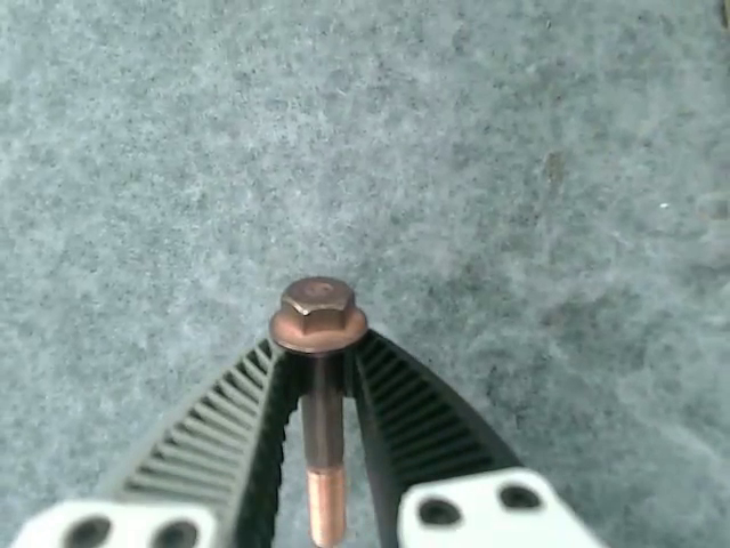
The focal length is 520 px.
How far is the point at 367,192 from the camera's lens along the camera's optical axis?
171 mm

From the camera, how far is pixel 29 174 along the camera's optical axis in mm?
177

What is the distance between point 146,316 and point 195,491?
0.104 m

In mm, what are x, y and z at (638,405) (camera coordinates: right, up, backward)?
(90, -43, -167)

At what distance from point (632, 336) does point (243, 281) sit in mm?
128

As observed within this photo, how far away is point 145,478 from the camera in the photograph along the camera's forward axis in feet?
0.270

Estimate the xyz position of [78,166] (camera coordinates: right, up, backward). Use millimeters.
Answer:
(-95, 36, -177)

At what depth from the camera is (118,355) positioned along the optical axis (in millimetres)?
171

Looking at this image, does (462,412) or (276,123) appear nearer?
(462,412)

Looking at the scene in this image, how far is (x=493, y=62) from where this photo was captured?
178 millimetres

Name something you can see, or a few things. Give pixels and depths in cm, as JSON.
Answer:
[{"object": "bolt", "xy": [324, 343], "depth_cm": 11.4}]

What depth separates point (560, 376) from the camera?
0.167 metres

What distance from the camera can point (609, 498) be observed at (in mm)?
165

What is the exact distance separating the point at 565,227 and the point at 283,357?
0.108 m

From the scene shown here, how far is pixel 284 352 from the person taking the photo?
0.115 m

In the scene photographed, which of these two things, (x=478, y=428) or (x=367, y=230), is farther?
(x=367, y=230)

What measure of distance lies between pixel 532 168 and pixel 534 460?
3.74 inches
